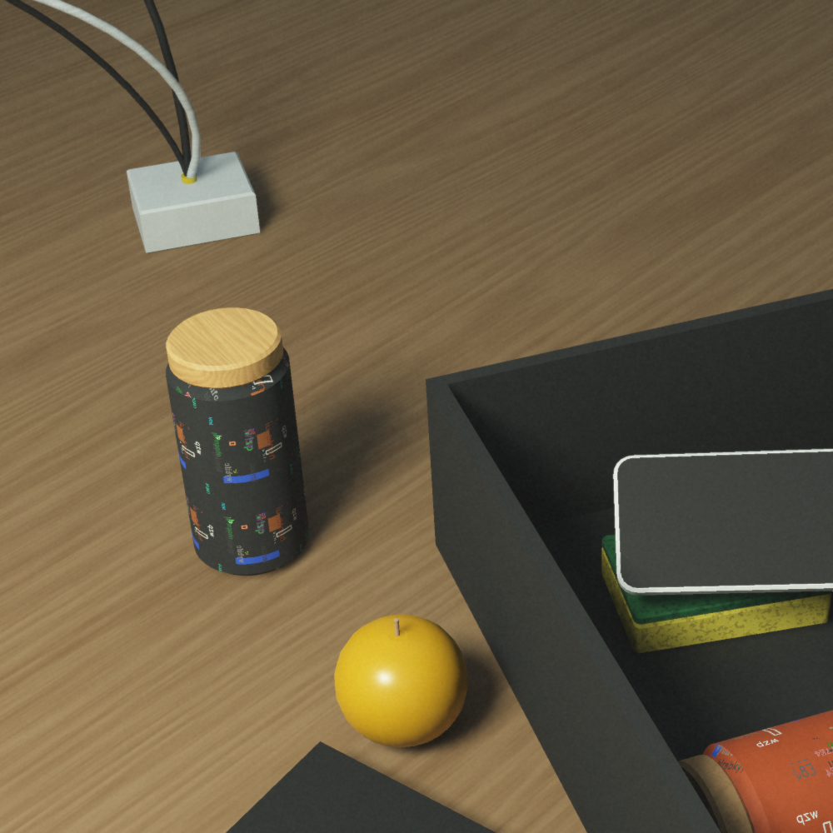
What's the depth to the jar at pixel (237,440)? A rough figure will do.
0.95 m
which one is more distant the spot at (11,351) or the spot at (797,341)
the spot at (11,351)
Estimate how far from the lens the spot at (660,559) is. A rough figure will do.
0.90 m
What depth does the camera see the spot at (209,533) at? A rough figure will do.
0.99 m
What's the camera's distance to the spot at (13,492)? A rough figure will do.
1.09 m
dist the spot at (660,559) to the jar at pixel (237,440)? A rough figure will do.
0.24 m
